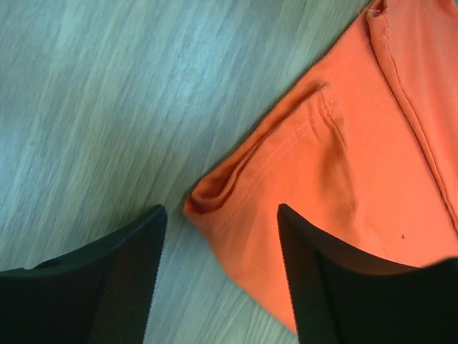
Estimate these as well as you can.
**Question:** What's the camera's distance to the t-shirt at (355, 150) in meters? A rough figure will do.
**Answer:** 0.19 meters

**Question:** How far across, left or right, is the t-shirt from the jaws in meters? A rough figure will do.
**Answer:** right 0.09 meters

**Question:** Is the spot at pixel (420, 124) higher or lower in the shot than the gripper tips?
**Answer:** higher

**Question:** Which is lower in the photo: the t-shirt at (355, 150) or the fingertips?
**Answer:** the fingertips

